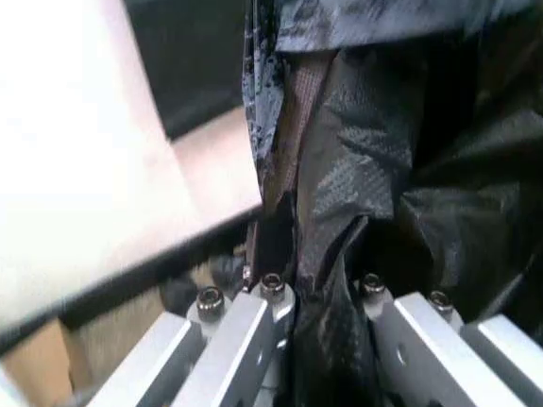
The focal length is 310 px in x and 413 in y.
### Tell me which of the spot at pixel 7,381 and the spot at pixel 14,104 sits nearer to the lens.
The spot at pixel 14,104.

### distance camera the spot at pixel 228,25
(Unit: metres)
0.320 m.

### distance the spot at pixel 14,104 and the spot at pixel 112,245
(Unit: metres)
0.165 m.

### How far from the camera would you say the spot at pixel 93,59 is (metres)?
0.303 m.

